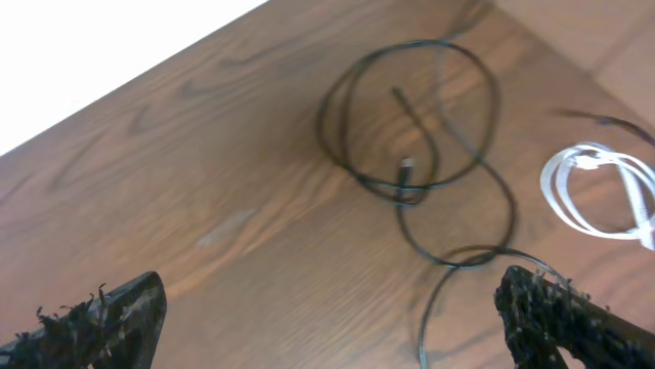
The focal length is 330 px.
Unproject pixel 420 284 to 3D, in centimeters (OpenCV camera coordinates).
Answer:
(10.7, 11.3, 37.0)

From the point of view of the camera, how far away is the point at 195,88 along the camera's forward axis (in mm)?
505

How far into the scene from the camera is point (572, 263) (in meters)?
0.358

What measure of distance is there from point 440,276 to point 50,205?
527mm

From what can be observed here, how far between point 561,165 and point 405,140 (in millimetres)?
186

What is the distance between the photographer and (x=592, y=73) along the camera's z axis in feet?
1.417

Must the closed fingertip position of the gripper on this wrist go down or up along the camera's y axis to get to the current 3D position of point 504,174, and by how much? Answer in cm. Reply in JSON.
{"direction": "up", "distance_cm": 4.5}

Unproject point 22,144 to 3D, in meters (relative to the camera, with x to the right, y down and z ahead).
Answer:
(-0.464, -0.060, 0.505)

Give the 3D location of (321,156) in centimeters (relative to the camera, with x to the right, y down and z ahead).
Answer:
(-0.3, -3.5, 44.0)

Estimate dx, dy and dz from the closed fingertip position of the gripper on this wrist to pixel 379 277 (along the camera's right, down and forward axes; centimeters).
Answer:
(6.2, 7.2, 28.2)

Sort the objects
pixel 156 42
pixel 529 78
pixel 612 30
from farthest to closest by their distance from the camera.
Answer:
pixel 156 42, pixel 529 78, pixel 612 30

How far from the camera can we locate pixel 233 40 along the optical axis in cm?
53.1

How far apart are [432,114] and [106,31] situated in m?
0.458

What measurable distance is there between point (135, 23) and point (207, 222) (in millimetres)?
302

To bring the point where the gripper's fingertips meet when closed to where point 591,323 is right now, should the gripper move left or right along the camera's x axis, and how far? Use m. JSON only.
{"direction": "right", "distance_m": 0.054}

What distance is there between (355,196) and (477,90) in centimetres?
22.2

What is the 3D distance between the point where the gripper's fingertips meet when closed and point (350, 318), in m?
0.296

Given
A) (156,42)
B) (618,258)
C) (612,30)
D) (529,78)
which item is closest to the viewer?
(618,258)

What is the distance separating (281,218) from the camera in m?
0.415

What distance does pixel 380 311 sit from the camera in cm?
36.5

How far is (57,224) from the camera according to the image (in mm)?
450

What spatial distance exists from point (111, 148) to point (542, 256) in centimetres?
58.3

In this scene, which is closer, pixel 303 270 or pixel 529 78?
pixel 303 270

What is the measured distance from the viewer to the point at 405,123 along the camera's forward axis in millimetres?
442

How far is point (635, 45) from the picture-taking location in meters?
0.372

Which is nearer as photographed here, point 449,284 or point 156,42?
point 449,284

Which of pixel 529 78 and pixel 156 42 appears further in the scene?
pixel 156 42
